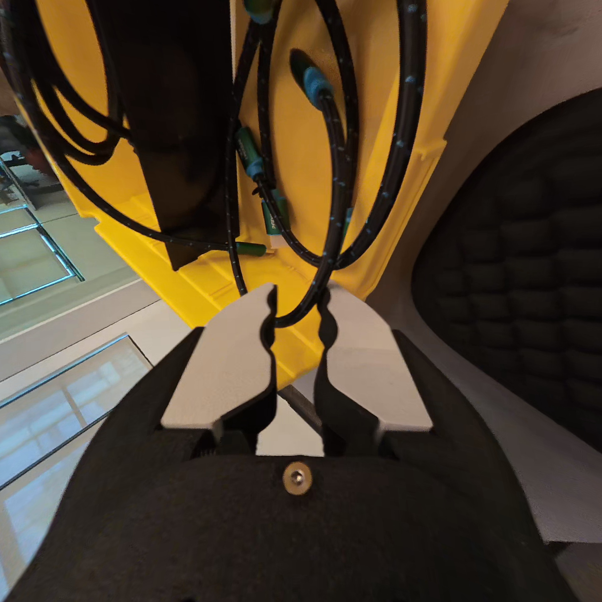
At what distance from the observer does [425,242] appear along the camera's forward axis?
0.461ft

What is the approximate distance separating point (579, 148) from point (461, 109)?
0.047 meters

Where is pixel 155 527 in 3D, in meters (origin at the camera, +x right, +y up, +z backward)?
(-0.025, -0.038, -0.043)

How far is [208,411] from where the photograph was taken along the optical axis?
6.5 cm

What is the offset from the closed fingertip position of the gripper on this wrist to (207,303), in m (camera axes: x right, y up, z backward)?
(-0.074, -0.011, -0.061)

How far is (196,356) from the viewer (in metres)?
0.081

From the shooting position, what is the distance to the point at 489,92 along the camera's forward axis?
0.100m

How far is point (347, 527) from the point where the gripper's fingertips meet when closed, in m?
0.112

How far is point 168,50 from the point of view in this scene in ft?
0.445

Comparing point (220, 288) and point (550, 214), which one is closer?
point (550, 214)

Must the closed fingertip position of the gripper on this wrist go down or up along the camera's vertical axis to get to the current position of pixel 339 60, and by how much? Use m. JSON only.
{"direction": "up", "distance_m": 0.096}

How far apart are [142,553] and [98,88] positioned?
12.77 inches

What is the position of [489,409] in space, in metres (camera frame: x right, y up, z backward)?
(0.129, -0.074, -0.172)

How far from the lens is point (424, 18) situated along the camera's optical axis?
6.2 cm

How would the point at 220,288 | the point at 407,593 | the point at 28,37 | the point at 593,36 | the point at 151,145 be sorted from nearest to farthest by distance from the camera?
the point at 407,593
the point at 593,36
the point at 28,37
the point at 151,145
the point at 220,288

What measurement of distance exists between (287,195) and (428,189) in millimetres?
99

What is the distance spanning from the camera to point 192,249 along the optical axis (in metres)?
0.220

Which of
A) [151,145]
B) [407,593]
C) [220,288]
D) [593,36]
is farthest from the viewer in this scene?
[220,288]

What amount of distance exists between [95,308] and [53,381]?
2.621 ft

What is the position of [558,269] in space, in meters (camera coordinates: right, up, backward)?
(0.101, 0.012, -0.099)

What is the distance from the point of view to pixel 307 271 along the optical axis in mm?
220

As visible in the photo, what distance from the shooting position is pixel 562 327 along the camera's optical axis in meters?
0.107

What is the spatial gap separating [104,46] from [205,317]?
0.507 feet

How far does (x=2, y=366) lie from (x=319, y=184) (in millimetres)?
3555

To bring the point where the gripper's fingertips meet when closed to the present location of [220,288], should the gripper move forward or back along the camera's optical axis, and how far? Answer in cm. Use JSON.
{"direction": "forward", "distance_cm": 7.0}

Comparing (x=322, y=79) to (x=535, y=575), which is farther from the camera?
(x=322, y=79)

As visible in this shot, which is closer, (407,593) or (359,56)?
(407,593)
